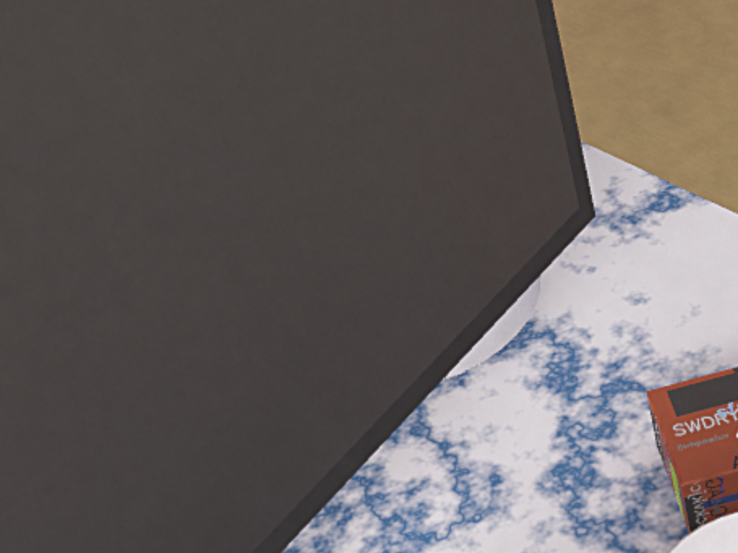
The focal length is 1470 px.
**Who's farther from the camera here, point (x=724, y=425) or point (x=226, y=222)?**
point (x=724, y=425)

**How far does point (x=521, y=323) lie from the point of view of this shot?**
approximately 67.7 cm

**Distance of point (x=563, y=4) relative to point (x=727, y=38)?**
approximately 29.3 cm

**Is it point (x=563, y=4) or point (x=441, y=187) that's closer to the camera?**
point (x=441, y=187)

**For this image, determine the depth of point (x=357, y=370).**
approximately 47.9 cm

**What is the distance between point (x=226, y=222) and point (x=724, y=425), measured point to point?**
approximately 23.7 cm

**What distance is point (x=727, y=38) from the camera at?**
approximately 208.1 cm

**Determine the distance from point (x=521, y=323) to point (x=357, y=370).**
approximately 21.2 cm

